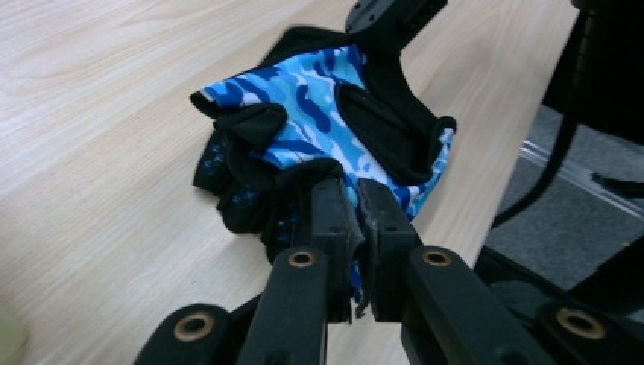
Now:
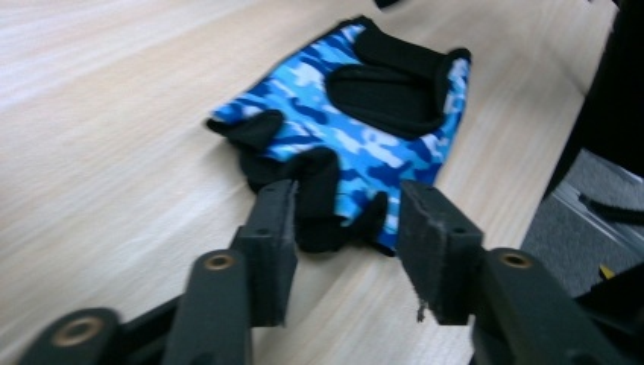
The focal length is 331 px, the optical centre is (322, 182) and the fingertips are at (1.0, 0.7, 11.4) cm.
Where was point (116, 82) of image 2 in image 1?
[116, 144]
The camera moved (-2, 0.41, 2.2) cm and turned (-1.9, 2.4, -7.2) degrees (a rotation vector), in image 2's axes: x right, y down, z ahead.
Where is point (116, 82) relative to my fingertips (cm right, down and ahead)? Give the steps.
Same point in image 1: (116, 144)
Lens distortion: small
Corrected for the turn = (116, 144) rotated by (1.9, -2.4, 7.2) degrees = (102, 104)
Parallax in y = 104 - 82 = 22 px
Pixels from centre = 104 - 182 = -78 px
Depth = (focal length × move down - pixels from centre × move ahead) / parallax = (331 × 0.41 - (-78) × 2.2) / 22 = (135.71 - (-171.6)) / 22 = 307.31 / 22 = 14.0 cm
Right of the camera = (x - centre x) × depth / focal length = (116 - 322) × 14.0 / 331 = -8.7 cm
Down from the camera = (y - centre y) × depth / focal length = (82 - 182) × 14.0 / 331 = -4.2 cm
From the fingertips = (right, down, depth) - fingertips = (-8.7, -4.2, 14.0) - (1.0, 0.7, 11.4) = (-9.7, -4.9, 2.6) cm
Between the fingers? no
